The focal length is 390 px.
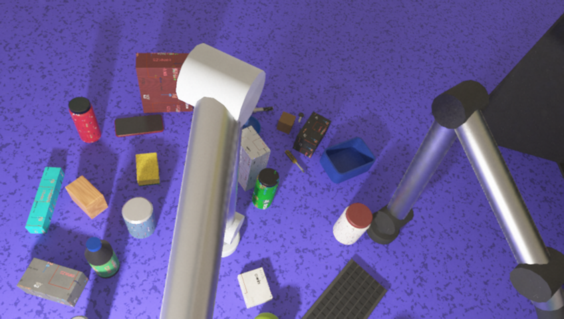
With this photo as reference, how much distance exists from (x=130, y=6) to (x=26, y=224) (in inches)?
37.17

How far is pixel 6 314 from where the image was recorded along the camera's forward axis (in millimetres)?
919

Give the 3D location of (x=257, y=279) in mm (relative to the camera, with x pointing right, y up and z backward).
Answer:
(-66, -316, -1040)

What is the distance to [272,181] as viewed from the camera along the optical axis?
3.497 feet

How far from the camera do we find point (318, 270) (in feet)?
3.641

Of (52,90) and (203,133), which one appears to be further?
(52,90)

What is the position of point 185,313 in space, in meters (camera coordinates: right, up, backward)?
(-0.106, -0.170, -0.436)

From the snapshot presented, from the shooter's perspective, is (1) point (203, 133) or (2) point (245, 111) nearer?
(1) point (203, 133)

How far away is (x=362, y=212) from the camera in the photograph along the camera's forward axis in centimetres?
108.5

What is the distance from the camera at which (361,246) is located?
1173 mm

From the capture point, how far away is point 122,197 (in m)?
1.122

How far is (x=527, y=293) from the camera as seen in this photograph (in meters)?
0.760

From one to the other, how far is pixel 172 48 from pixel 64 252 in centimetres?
81.2

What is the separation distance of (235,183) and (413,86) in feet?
3.635

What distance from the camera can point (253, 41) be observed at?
1.567m

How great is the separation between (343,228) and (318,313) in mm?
235

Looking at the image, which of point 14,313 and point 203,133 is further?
point 14,313

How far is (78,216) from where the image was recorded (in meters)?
1.070

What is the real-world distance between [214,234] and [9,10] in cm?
146.9

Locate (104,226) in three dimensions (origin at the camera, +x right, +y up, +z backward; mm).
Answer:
(-480, -181, -1069)

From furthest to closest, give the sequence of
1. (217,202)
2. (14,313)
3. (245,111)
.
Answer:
(14,313)
(245,111)
(217,202)

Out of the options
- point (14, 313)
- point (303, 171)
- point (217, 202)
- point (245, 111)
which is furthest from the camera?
point (303, 171)

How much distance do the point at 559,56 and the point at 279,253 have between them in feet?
3.252
